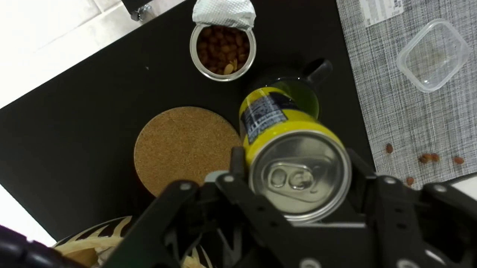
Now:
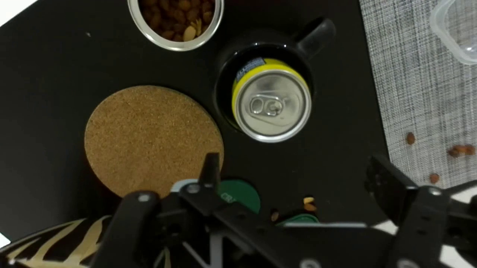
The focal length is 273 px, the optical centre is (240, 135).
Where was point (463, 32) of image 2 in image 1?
[421, 69]
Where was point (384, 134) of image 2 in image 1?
[369, 145]
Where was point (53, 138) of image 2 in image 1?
[109, 148]
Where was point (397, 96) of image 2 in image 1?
[377, 115]
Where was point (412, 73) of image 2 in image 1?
[387, 98]
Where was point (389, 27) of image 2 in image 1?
[369, 65]
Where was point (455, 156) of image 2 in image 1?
[424, 163]
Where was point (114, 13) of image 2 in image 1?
[169, 53]
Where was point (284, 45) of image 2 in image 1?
[298, 78]
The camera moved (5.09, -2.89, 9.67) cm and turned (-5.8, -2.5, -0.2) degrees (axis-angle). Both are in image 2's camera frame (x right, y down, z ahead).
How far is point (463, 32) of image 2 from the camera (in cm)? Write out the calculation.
Same point in image 1: (421, 69)
Lens distortion: small
Without the rotation = (421, 69) rotated by (5.8, 2.5, 0.2) degrees = (445, 37)
Shift in x = 445 - 463 = -18 px
Pixels from centre = 445 - 240 = 205 px
Depth = (focal length × move right - pixels from centre × move ahead) / shift = (273 × 5.09 - 205 × 9.67) / (-18) = (1389.57 - 1982.35) / (-18) = -592.78 / (-18) = 32.9 cm
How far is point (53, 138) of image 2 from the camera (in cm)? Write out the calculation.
Same point in image 1: (109, 148)
Lens distortion: small
Without the rotation = (109, 148) rotated by (5.8, 2.5, 0.2) degrees = (123, 120)
Shift in x = 123 - 53 = 70 px
Pixels from centre = 123 - 240 = -117 px
Depth = (focal length × move right - pixels from centre × move ahead) / shift = (273 × 5.09 - (-117) × 9.67) / 70 = (1389.57 - (-1131.39)) / 70 = 2520.96 / 70 = 36.0 cm
